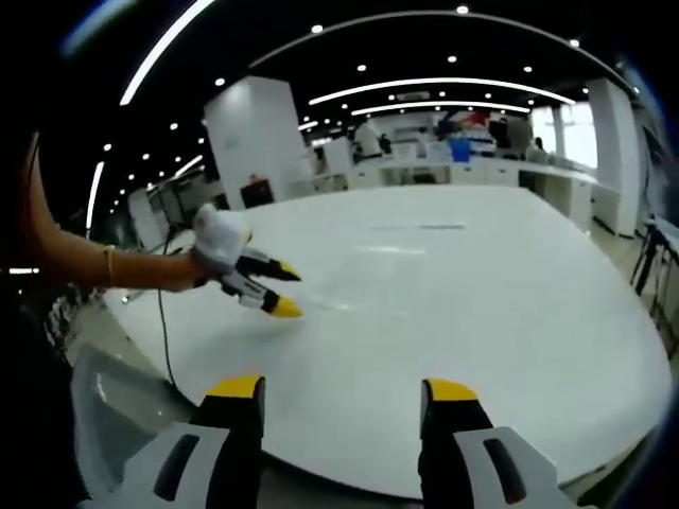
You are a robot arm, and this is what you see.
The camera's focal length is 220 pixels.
At what distance from the camera does the surface at (255, 396) appear? Round it.
=> It's about 8 cm away.
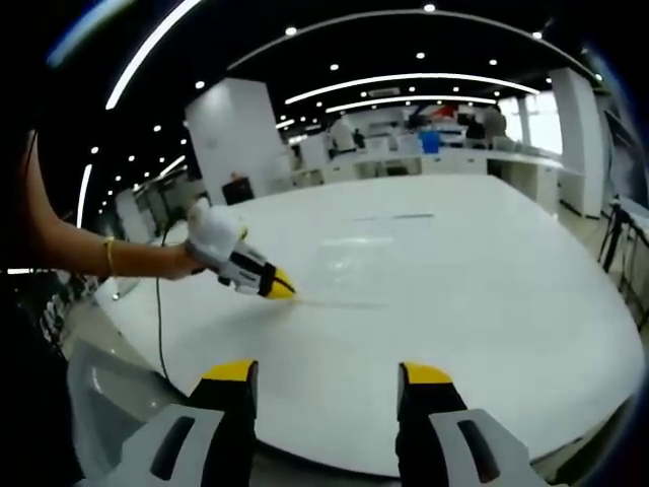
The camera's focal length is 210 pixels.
At what distance from the camera does the surface at (263, 257) appear? Round it.
=> It's about 34 cm away.
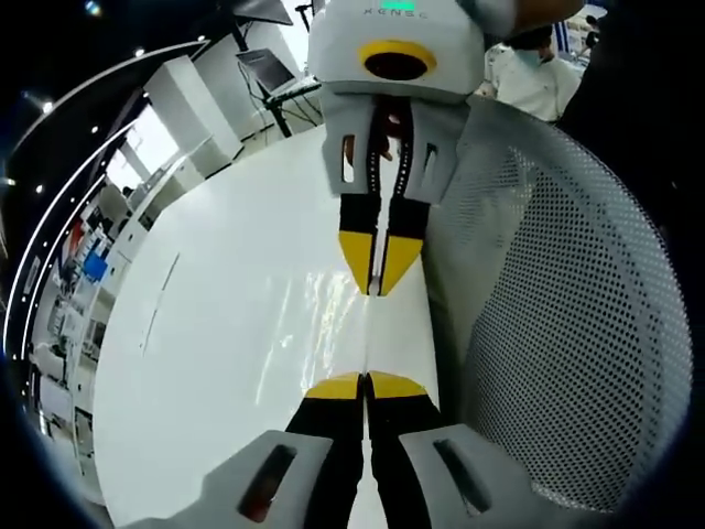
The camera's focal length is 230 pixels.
At what distance from the camera does the surface at (218, 192) appear? Round it.
=> It's about 62 cm away.
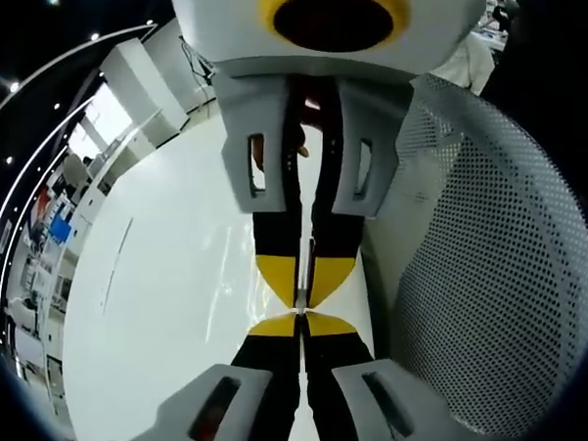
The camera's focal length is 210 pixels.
At what distance from the camera does the surface at (213, 359) appear? Round it.
=> It's about 19 cm away.
